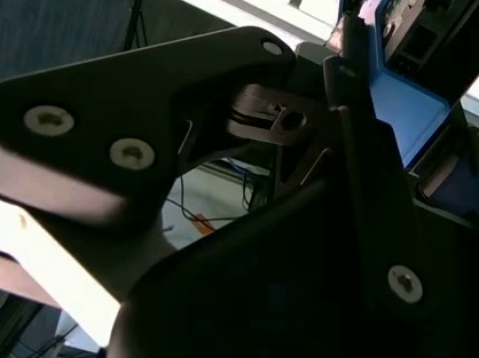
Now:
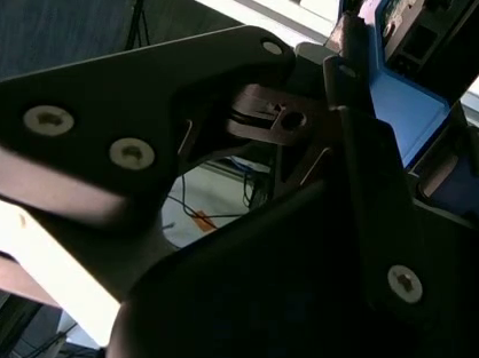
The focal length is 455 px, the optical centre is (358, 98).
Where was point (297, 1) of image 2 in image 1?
[296, 5]
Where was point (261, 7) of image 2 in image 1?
[259, 11]
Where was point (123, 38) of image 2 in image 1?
[121, 39]
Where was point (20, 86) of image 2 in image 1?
on the gripper
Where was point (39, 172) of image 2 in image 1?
on the gripper
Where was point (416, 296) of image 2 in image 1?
on the gripper
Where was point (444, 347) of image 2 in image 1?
on the gripper
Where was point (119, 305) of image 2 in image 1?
on the gripper
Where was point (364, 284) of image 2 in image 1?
on the gripper
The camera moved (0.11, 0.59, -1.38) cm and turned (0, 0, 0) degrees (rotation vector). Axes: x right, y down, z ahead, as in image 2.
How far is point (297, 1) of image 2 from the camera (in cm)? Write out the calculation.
Same point in image 1: (296, 5)
Lens distortion: small
With the camera's turn undone = (296, 5) rotated by (0, 0, 0) degrees = (296, 5)
Disparity in y = 5 − 1 = 4 px, too small to triangulate
Depth by eye ≈ 37.0 cm
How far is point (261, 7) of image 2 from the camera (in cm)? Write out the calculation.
Same point in image 1: (259, 11)
Lens distortion: small
With the camera's turn undone = (259, 11) rotated by (0, 0, 0) degrees = (259, 11)
Disparity in y = 11 − 7 = 4 px, too small to triangulate
Depth by eye ≈ 37.3 cm
